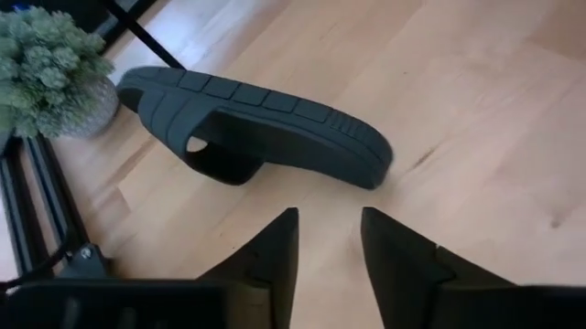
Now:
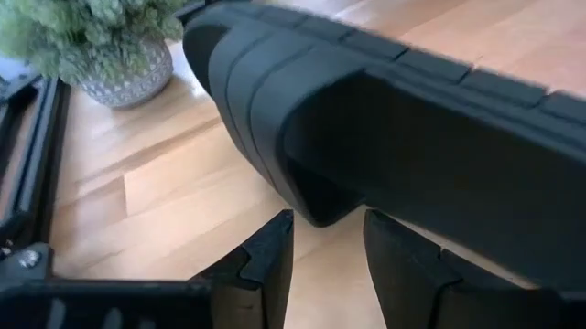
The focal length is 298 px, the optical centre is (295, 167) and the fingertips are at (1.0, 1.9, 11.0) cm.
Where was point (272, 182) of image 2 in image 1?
[199, 173]
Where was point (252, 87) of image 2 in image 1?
[165, 130]
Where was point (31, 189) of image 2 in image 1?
[62, 213]
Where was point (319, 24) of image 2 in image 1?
[189, 81]
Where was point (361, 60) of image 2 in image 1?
[213, 103]
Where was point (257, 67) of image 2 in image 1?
[163, 121]
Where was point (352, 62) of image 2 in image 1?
[209, 105]
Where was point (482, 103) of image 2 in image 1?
[269, 115]
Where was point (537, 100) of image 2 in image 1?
[291, 108]
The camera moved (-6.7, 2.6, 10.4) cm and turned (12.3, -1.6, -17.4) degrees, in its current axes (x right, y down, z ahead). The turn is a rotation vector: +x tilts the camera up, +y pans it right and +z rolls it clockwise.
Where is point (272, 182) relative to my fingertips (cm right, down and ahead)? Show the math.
In image 1: (199, 173)
Lens distortion: small
With the camera's turn undone = (199, 173) rotated by (-12.3, 1.6, 17.4) degrees = (199, 208)
Shift in x = 199 - 272 = -73 px
Pixels from centre = 199 - 295 = -96 px
Depth = (focal length * move right - pixels from centre * move ahead) / shift = (298 * (-6.7) - (-96) * 10.4) / (-73) = (-1996.6 - (-998.4)) / (-73) = -998.2 / (-73) = 13.7 cm
Right of the camera = (x - centre x) * depth / focal length = (272 - 295) * 13.7 / 298 = -1.1 cm
Down from the camera = (y - centre y) * depth / focal length = (182 - 167) * 13.7 / 298 = 0.7 cm
Offset = (right, down, depth) - fingertips = (-1.1, 0.7, 13.7) - (1.0, 1.9, 11.0) = (-2.1, -1.2, 2.7) cm
Would the fingertips close on that exact spot? no
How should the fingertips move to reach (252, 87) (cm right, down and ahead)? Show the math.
In image 1: (165, 130)
Lens distortion: small
With the camera's turn undone = (165, 130) rotated by (-12.3, 1.6, 17.4) degrees = (184, 158)
Shift in y = 158 - 87 = 71 px
Pixels from centre = 158 - 167 = -9 px
Depth = (focal length * move down - pixels from centre * move ahead) / shift = (298 * 2.6 - (-9) * 10.4) / 71 = (774.8 - (-93.6)) / 71 = 868.4 / 71 = 12.2 cm
Right of the camera = (x - centre x) * depth / focal length = (252 - 295) * 12.2 / 298 = -1.8 cm
Down from the camera = (y - centre y) * depth / focal length = (87 - 167) * 12.2 / 298 = -3.3 cm
Offset = (right, down, depth) - fingertips = (-1.8, -3.3, 12.2) - (1.0, 1.9, 11.0) = (-2.8, -5.2, 1.2) cm
Would the fingertips close on that exact spot? no
